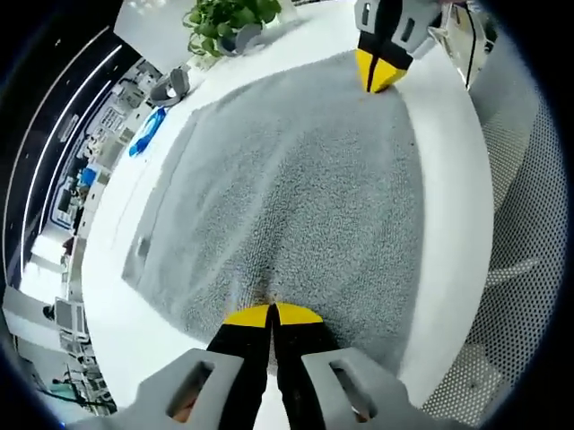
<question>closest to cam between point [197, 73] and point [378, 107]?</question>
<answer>point [378, 107]</answer>
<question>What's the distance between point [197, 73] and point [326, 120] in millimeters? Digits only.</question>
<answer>794</answer>
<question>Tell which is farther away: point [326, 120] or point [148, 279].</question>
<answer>point [148, 279]</answer>
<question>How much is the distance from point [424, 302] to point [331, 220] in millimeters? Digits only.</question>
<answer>83</answer>
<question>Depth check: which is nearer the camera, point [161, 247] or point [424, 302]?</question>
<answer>point [424, 302]</answer>
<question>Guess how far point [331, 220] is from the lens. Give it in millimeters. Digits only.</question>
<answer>121</answer>
